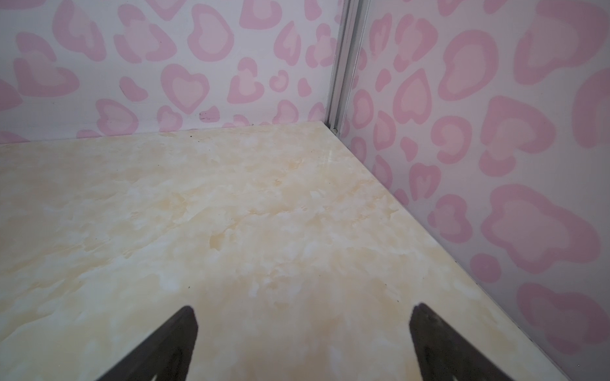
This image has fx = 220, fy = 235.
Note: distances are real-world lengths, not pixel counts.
- I'd like to know the distance between the spot at (254, 72) and the spot at (281, 374).
- around 42.1 cm
- I'd like to know the distance between the spot at (528, 327) and the spot at (544, 58).
- around 26.2 cm
- I'd like to know the distance between the spot at (369, 331) and the spot at (372, 146).
- around 33.0 cm
- Estimate the camera's range to the spot at (544, 58).
- around 21.0 cm
- Looking at this photo, is the spot at (372, 146) farther from the camera than the spot at (402, 224)?
- yes
